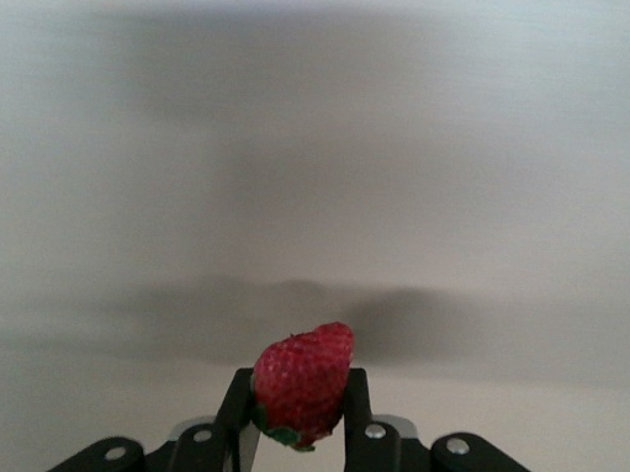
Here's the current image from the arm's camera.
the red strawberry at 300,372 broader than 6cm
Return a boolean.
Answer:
False
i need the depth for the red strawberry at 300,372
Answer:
132mm.
